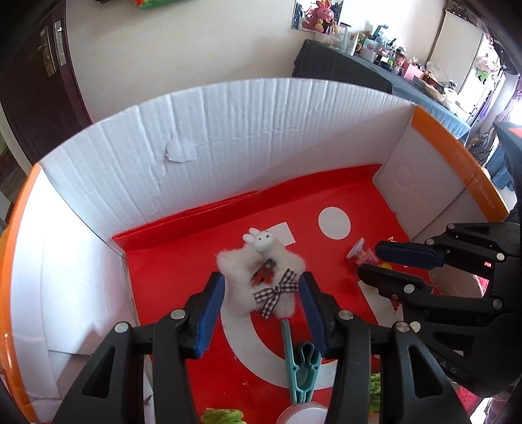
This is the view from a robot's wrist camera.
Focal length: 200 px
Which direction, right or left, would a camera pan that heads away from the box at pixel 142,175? Right
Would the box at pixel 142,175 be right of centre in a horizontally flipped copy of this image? Yes
